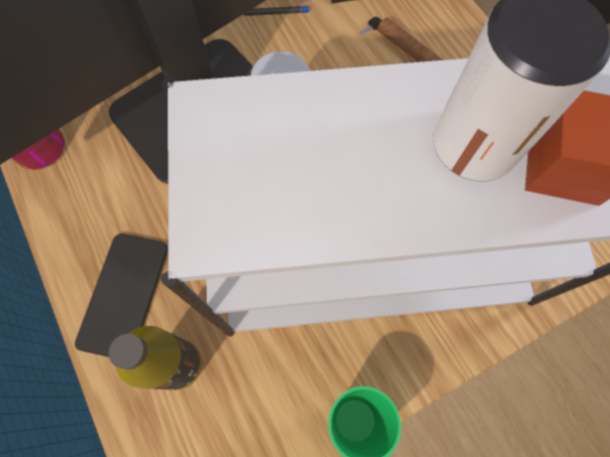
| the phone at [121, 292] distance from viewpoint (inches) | 23.9 |
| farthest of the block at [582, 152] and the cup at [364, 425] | cup |
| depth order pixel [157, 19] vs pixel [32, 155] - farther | pixel [32, 155] |
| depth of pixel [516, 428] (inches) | 50.6 |
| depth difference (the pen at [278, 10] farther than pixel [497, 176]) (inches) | 16.5 |
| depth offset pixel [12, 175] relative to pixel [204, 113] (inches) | 11.8 |
